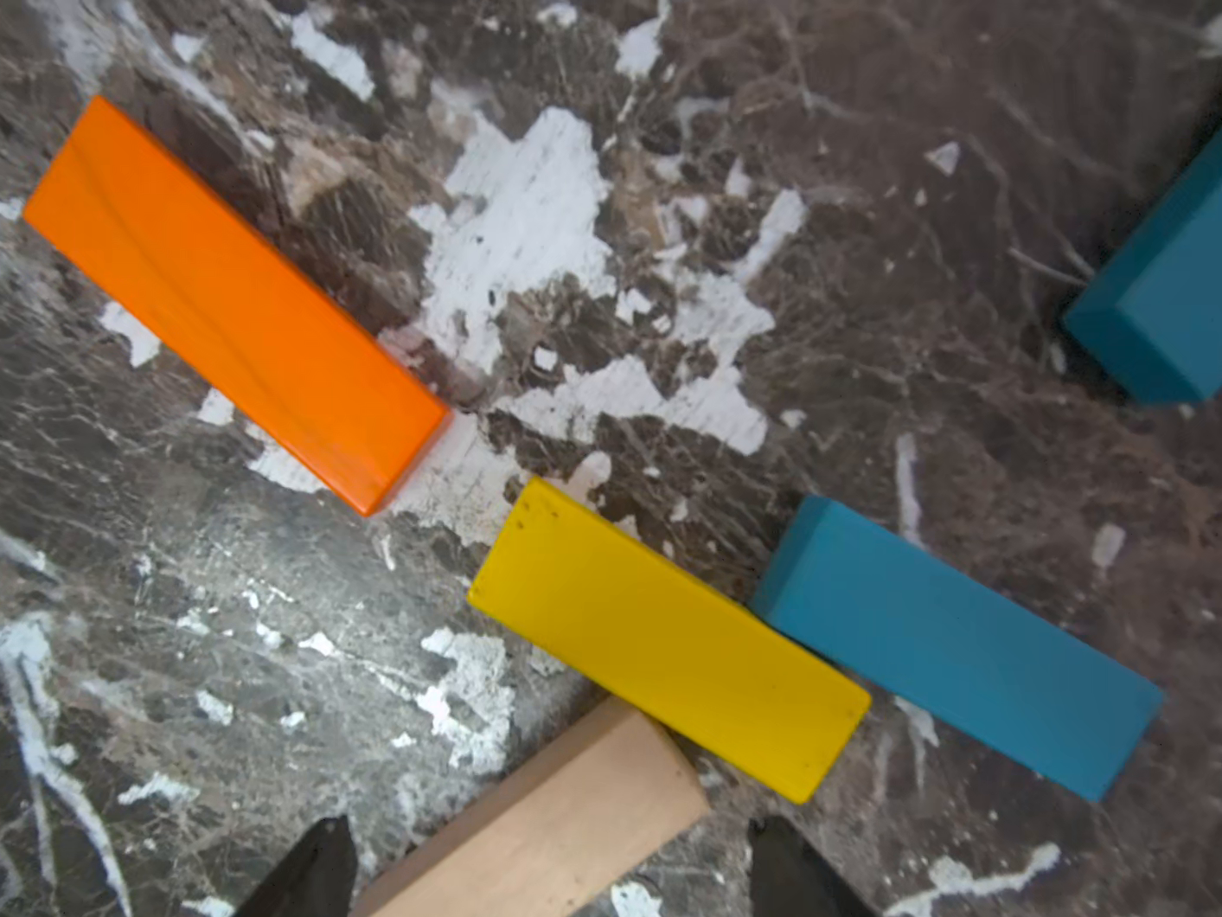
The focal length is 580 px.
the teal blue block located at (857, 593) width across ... 28 mm
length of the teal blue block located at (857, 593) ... 92 mm
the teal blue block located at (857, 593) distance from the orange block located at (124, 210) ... 171 mm
